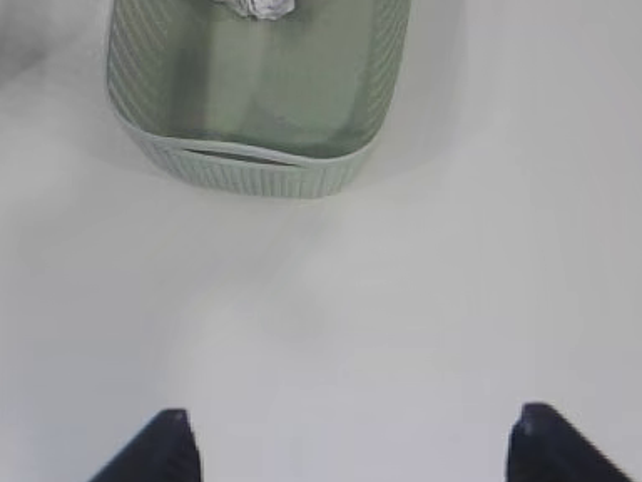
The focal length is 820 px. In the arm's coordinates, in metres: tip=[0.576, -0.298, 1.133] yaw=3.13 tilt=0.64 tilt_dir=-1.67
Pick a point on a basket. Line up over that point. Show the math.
Basket: pixel (248, 106)
Going straight down, the gripper lands at: (296, 431)
Error right in the image ≈ -0.031 m
Error up in the image ≈ 0.202 m
Image right, in the arm's axes = (cos(yaw), sin(yaw)) = (cos(3.13), sin(3.13)) = (-1.000, 0.012)
Image up, in the arm's axes = (-sin(yaw), cos(yaw)) = (-0.012, -1.000)
Move = error right × image right + error up × image up = -0.031 × (-1.000, 0.012) + 0.202 × (-0.012, -1.000) = (0.029, -0.202) m
New position = tip + move = (0.576, -0.298) + (0.029, -0.202) = (0.605, -0.500) m
Length of the move = √(0.029² + (-0.202)²) = 0.204 m
Already lined up (within 0.02 m)? 0.204 ≥ 0.02, so no
